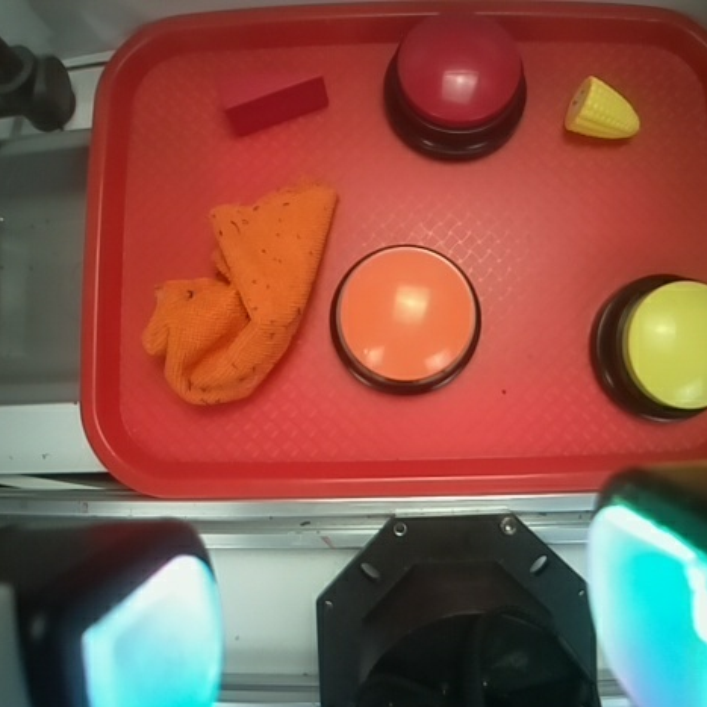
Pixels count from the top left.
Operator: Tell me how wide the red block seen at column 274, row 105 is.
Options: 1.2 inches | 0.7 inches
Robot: 1.2 inches
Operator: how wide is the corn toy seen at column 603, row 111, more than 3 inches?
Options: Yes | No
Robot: No
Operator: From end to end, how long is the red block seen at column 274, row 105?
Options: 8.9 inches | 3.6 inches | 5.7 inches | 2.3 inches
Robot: 2.3 inches
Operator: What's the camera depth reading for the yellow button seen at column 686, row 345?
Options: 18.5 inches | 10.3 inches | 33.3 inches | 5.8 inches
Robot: 10.3 inches
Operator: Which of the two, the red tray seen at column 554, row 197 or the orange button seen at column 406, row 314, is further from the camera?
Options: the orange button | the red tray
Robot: the red tray
